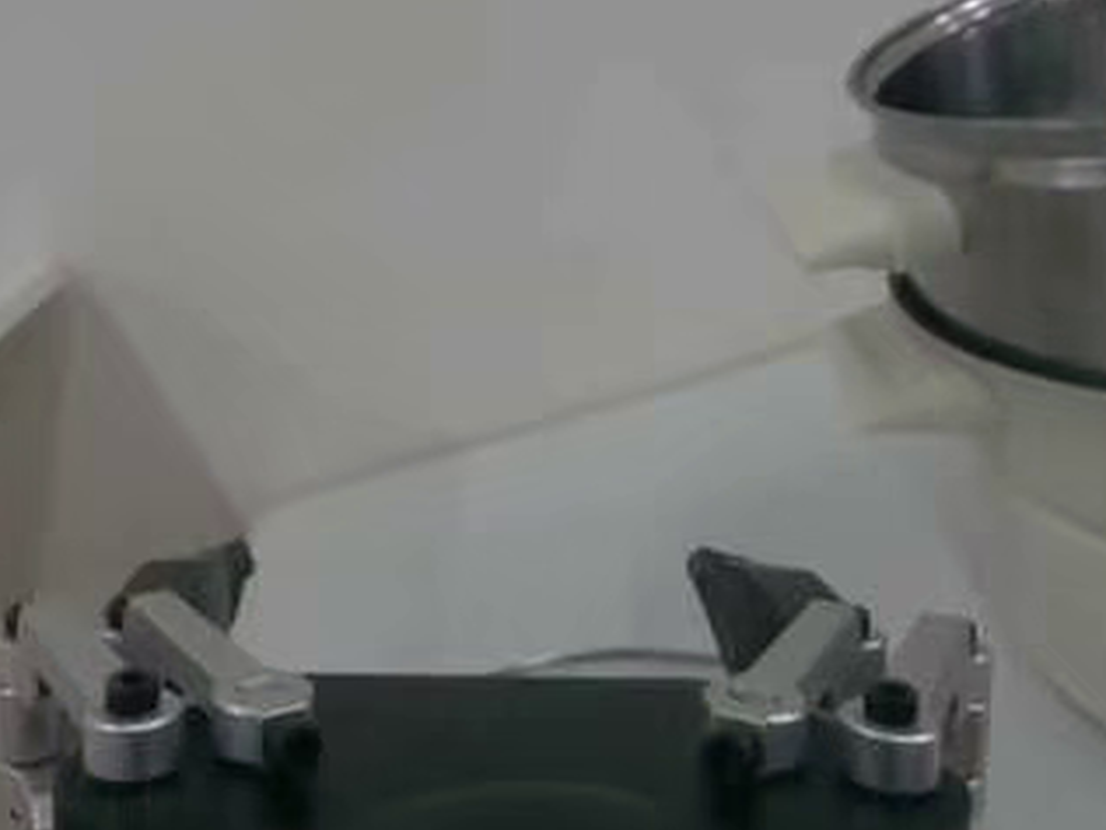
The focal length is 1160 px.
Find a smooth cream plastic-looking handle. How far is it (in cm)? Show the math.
Location: (869, 218)
Endpoints: (788, 235), (939, 190)
Size in the image = sqrt((939 - 788)**2 + (235 - 190)**2) = 158 px
Physical size ~ 4.5 cm
Distance from the camera = focal length * physical size / size in the image = 1160 * 4.5 / 158 = 33.0 cm
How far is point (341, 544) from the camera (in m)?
0.700
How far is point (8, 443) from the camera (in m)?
0.794
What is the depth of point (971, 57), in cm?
45.0
